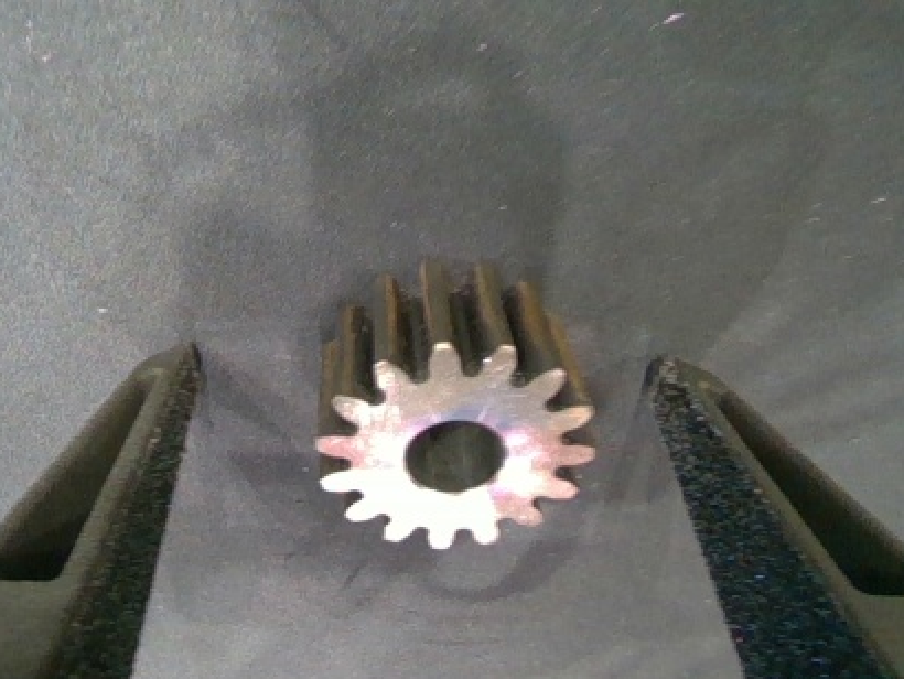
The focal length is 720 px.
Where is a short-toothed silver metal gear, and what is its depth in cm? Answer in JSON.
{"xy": [457, 406], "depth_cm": 10.2}
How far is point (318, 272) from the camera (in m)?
0.115
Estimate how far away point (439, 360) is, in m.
0.098
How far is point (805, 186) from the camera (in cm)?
10.7
